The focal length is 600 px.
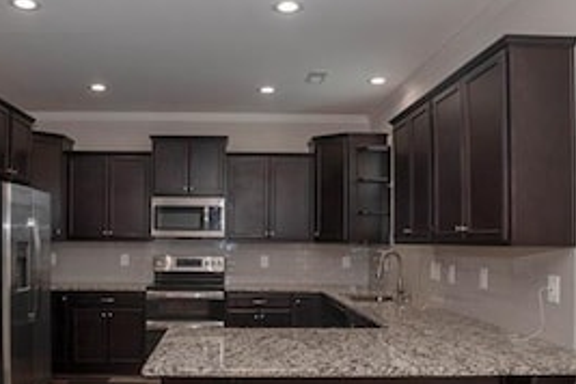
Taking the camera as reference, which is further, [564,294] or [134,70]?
[134,70]

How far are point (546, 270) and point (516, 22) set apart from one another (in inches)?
51.7

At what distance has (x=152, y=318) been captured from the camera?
17.8ft

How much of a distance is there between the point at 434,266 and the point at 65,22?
119 inches

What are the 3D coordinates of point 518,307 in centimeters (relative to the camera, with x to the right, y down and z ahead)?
(118, 61, 317)

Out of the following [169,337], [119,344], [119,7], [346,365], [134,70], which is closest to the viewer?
[346,365]

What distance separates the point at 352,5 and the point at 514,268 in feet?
5.60

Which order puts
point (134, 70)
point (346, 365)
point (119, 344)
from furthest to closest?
point (119, 344)
point (134, 70)
point (346, 365)

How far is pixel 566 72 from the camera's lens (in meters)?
2.74

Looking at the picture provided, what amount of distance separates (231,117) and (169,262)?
66.5 inches

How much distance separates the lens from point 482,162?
282 centimetres

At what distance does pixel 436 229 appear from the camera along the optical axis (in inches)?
129

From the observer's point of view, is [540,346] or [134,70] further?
[134,70]

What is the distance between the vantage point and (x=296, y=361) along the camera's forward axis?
2.24m

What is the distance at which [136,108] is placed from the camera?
6137 millimetres

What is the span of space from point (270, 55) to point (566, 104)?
223 cm

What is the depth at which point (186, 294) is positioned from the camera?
18.0 feet

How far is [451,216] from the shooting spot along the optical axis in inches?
122

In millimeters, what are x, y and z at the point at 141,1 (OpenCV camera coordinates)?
(-836, -1052, 3393)

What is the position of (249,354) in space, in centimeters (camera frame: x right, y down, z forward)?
(-16, 66, 233)

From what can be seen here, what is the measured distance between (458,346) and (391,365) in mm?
562

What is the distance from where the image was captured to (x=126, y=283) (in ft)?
20.1

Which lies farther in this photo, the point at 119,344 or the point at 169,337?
the point at 119,344
